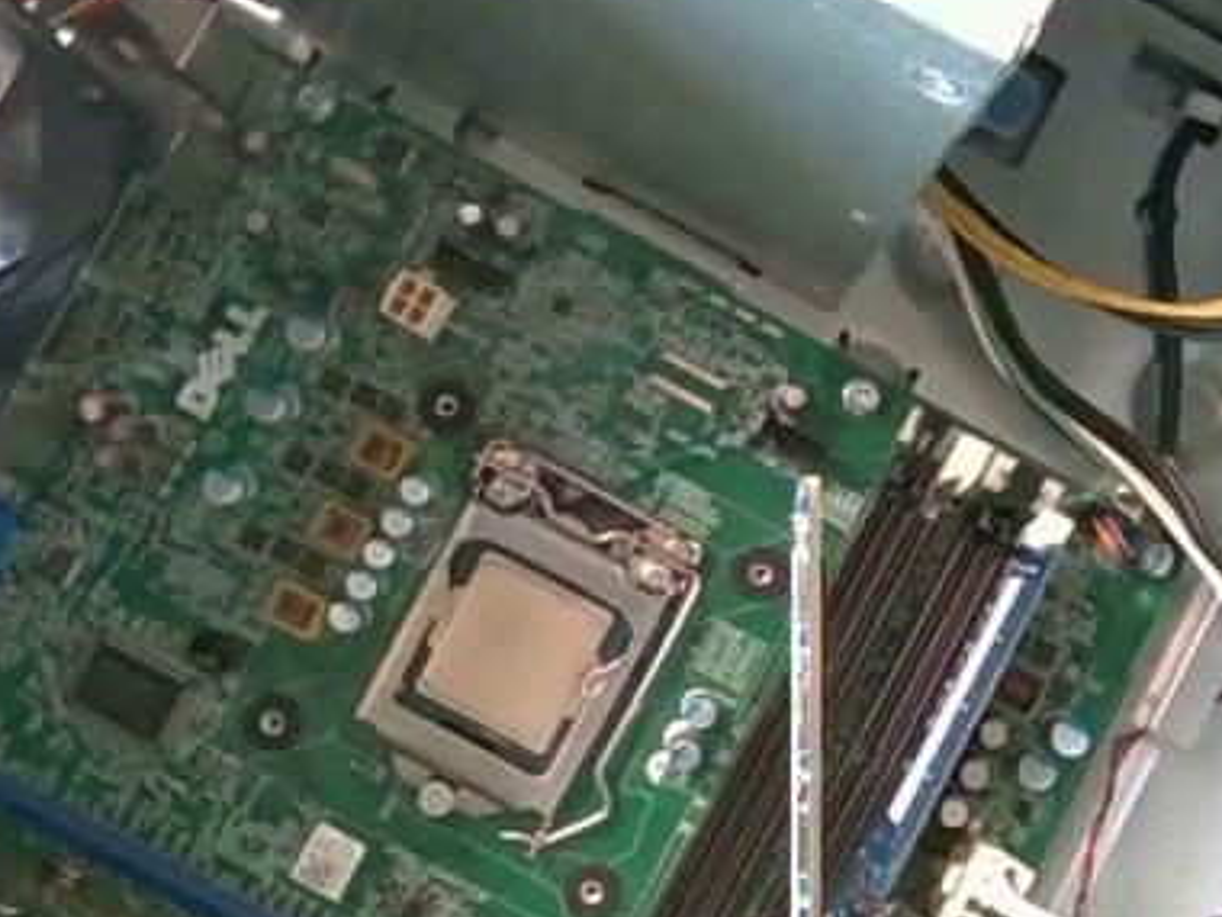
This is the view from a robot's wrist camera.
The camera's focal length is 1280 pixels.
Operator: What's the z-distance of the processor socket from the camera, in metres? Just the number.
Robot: 0.263
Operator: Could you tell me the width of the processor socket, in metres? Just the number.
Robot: 0.050
